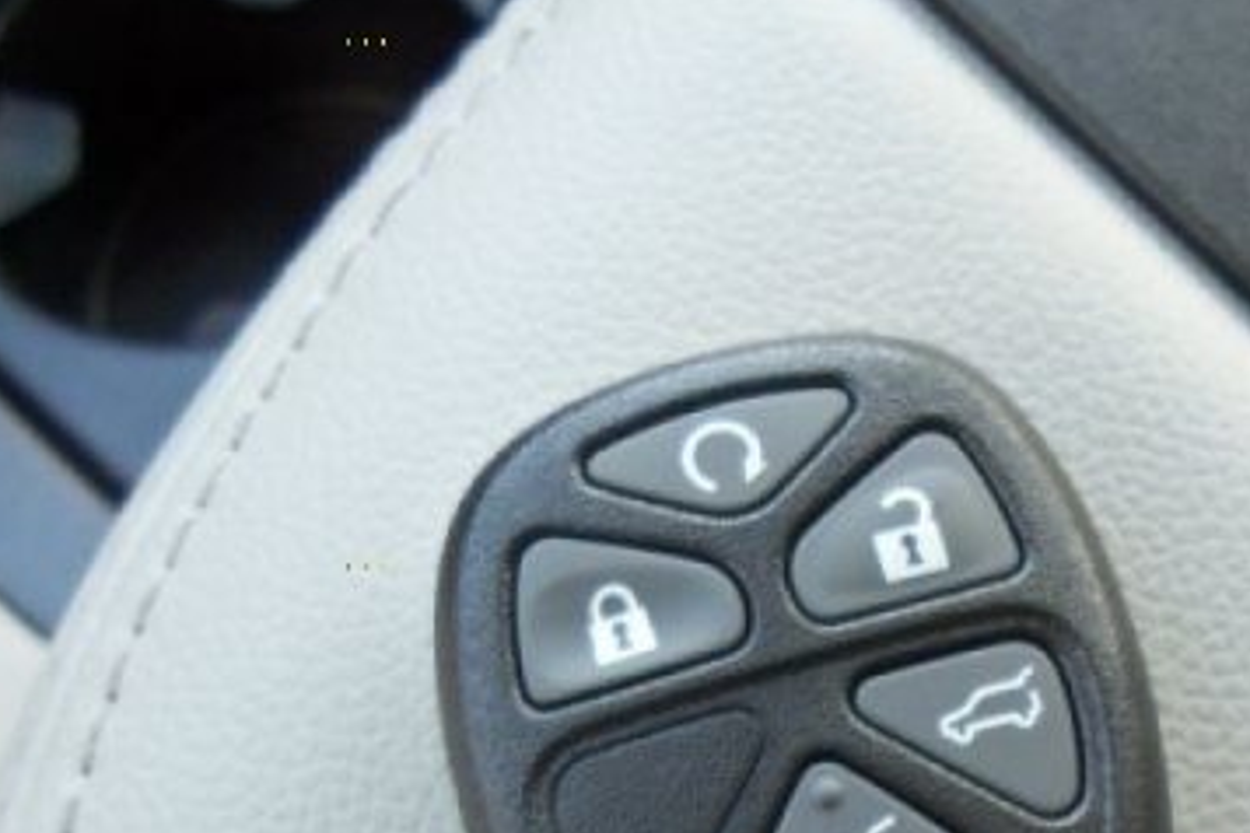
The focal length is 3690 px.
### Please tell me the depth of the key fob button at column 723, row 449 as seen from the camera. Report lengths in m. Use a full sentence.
The key fob button at column 723, row 449 appears at a camera distance of 0.269 m.

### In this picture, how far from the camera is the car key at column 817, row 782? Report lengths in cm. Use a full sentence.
The car key at column 817, row 782 appears at a camera distance of 26.2 cm.

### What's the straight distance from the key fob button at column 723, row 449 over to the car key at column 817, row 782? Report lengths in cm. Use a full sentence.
The distance from the key fob button at column 723, row 449 to the car key at column 817, row 782 is 2.7 cm.

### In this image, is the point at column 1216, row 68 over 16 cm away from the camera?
yes

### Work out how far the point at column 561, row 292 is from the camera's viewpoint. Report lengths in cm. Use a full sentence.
Seen from the camera, the point at column 561, row 292 lies at a depth of 28.6 cm.

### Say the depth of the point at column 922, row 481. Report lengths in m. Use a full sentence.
The distance from the camera to the point at column 922, row 481 is 0.268 m.

